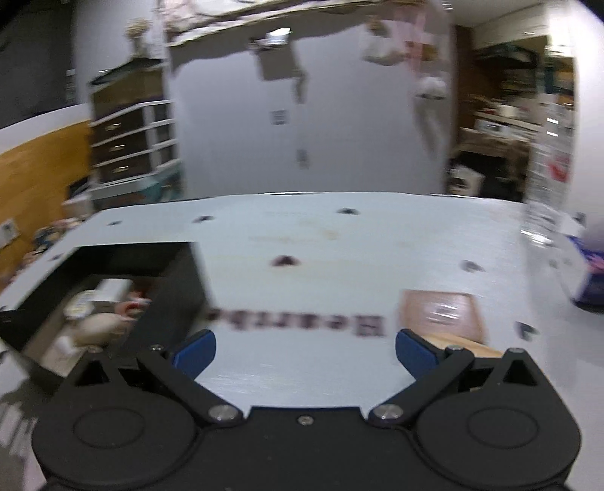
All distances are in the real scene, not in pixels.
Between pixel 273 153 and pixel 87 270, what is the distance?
2.933ft

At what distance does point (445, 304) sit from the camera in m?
0.235

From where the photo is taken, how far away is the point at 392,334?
0.233 m

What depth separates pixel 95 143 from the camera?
84.0 cm

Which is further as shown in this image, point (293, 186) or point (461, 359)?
point (293, 186)

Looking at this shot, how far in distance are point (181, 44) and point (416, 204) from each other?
108.3 cm

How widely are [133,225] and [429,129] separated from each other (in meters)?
1.012

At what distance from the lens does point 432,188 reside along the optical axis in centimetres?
103.1

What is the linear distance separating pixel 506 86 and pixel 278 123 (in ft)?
9.314

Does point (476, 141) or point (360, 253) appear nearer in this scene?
point (360, 253)

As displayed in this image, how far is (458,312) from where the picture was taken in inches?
8.79

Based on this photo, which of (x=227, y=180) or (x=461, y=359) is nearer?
(x=461, y=359)

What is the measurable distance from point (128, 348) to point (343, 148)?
1020 mm

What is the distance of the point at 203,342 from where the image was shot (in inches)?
4.27

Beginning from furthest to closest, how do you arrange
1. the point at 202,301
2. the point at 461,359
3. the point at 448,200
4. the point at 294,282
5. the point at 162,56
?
1. the point at 162,56
2. the point at 448,200
3. the point at 294,282
4. the point at 202,301
5. the point at 461,359

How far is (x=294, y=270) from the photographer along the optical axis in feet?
1.071

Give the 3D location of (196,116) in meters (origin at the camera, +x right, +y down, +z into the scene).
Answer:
(-0.466, -0.612, 0.992)

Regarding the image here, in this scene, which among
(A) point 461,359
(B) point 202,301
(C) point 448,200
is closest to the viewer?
(A) point 461,359

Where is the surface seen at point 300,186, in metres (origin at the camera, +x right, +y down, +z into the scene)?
(-0.031, -0.307, 1.108)

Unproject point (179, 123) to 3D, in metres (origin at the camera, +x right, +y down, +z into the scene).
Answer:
(-0.552, -0.599, 1.010)

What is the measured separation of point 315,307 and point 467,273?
0.609 feet

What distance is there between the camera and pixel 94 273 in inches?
11.66

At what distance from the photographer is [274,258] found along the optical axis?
0.352 meters
